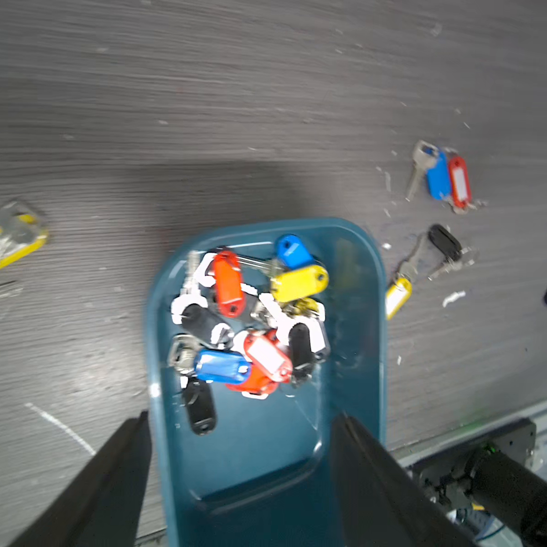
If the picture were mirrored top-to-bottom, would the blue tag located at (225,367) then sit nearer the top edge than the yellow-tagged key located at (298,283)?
Yes

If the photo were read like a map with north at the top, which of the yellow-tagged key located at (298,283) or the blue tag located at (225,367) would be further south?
The blue tag

